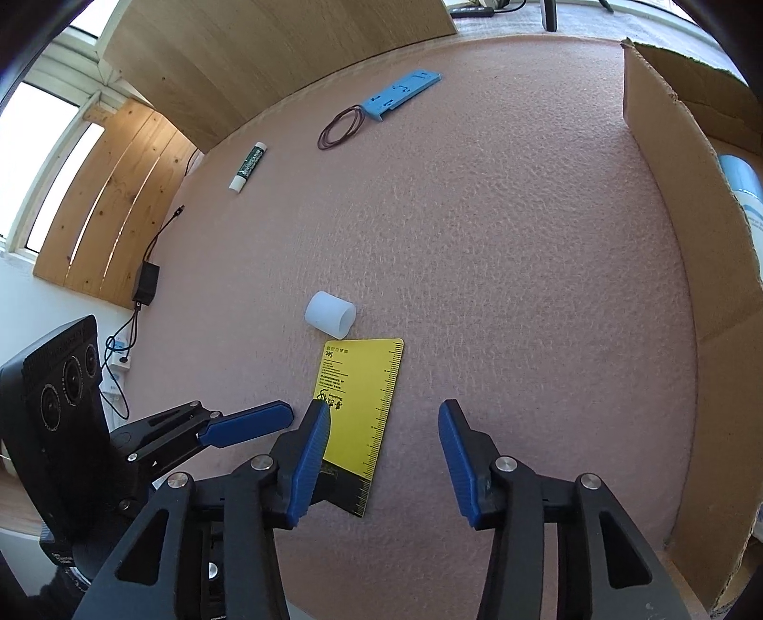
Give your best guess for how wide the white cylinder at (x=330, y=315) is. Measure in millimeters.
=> 21 mm
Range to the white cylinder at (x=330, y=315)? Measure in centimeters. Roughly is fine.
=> 16 cm
